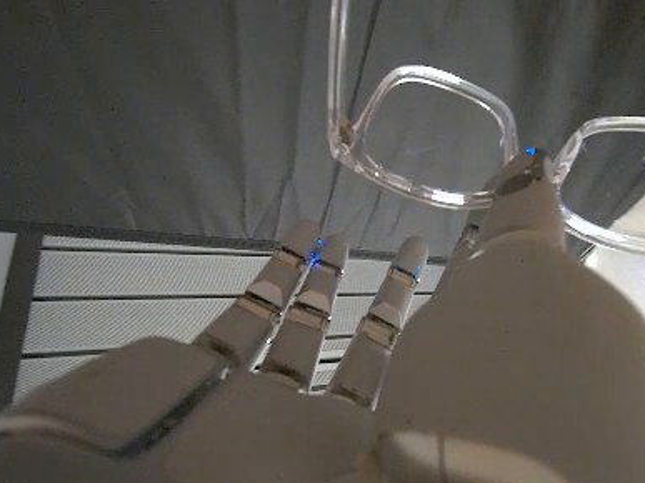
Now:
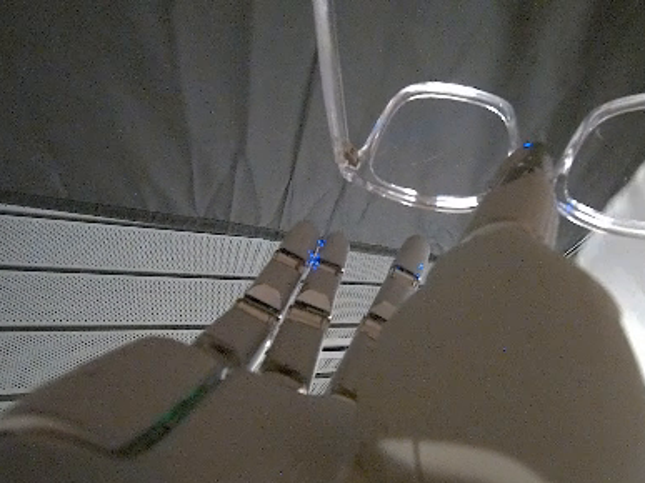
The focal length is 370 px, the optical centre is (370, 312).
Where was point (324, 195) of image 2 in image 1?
[359, 211]
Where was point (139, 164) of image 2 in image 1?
[199, 193]
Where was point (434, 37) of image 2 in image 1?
[458, 62]
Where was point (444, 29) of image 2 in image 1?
[467, 54]
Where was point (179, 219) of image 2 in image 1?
[230, 241]
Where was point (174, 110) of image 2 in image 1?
[232, 145]
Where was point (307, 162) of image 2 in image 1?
[345, 180]
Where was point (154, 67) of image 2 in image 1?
[218, 110]
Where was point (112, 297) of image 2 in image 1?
[159, 319]
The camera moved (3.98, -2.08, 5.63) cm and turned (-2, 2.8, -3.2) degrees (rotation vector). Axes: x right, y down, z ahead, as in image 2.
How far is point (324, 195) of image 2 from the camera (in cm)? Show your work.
Match in image 1: (359, 211)
Lens distortion: small, but non-square pixels can throw off triangulation
Estimated depth ≈ 71.6 cm
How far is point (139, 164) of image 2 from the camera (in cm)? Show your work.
Match in image 1: (199, 193)
Lens distortion: small, but non-square pixels can throw off triangulation
Estimated depth ≈ 59.9 cm
